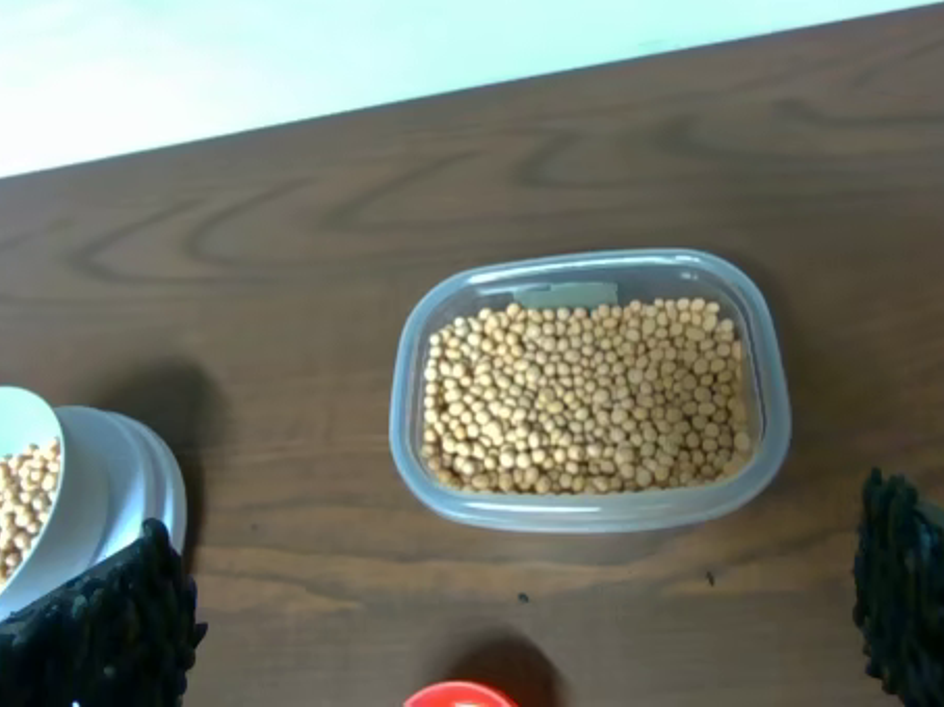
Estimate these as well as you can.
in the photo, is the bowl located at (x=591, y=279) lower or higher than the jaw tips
higher

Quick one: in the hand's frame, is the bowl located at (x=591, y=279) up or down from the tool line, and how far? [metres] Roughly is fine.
down by 0.04

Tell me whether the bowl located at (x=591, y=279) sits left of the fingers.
no

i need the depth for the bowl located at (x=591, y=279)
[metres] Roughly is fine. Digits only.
0.31

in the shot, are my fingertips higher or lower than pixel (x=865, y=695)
higher

